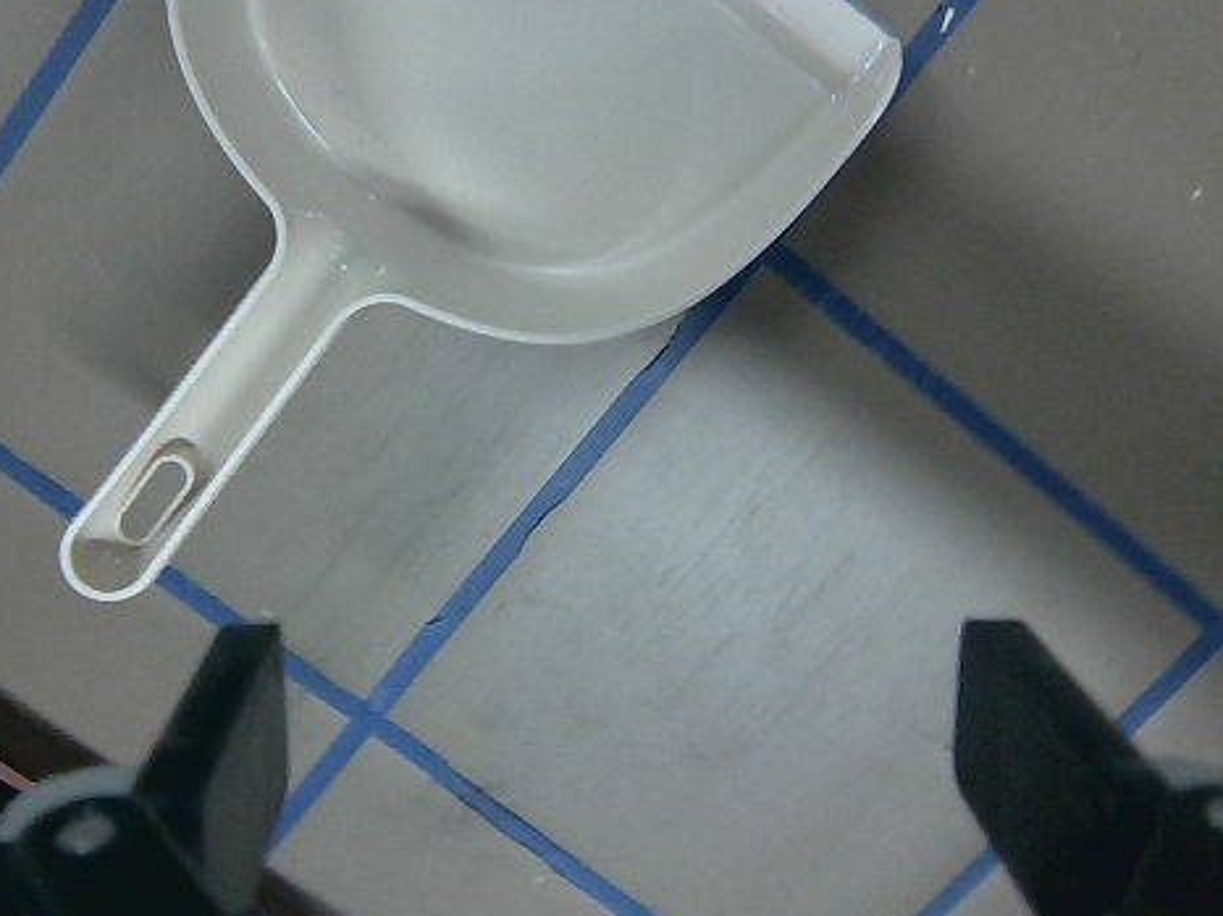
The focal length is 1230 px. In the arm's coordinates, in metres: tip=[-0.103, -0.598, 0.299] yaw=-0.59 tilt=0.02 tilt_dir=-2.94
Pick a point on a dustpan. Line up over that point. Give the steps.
Dustpan: at (515, 61)
Where the gripper would land: (597, 278)
Offset right in the picture ≈ -0.028 m
Offset up in the picture ≈ 0.075 m
Picture right, in the arm's axes = (cos(yaw), sin(yaw)) = (cos(-0.59), sin(-0.59)) = (0.831, -0.556)
Picture up, in the arm's axes = (-sin(yaw), cos(yaw)) = (0.556, 0.831)
Move = offset right × picture right + offset up × picture up = -0.028 × (0.831, -0.556) + 0.075 × (0.556, 0.831) = (0.018, 0.078) m
New position = tip + move = (-0.103, -0.598) + (0.018, 0.078) = (-0.085, -0.520) m
Length of the move = √(0.018² + 0.078²) = 0.080 m
Lined up already (within 0.02 m)? 0.080 ≥ 0.02, so no
